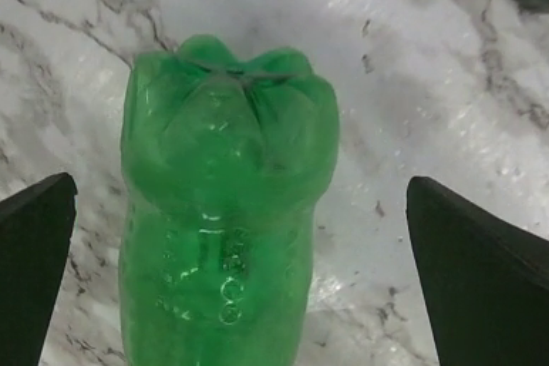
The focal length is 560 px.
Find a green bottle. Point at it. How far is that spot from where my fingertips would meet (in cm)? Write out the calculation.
Where the fingertips would meet: pixel (239, 188), depth ≈ 14.9 cm
Green bottle: pixel (229, 140), depth ≈ 13.4 cm
Ahead = object depth - fingertip depth = 13.4 - 14.9 = -1.5 cm
Right of the fingertips ≈ -0.2 cm
Down from the fingertips ≈ -1.4 cm
Distance = √(ahead² + right² + down²) = √((-1.5)² + (-0.2)² + (-1.4)²) = 2.1 cm
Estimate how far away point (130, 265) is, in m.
0.157
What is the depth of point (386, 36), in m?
0.193
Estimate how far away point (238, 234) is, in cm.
14.6
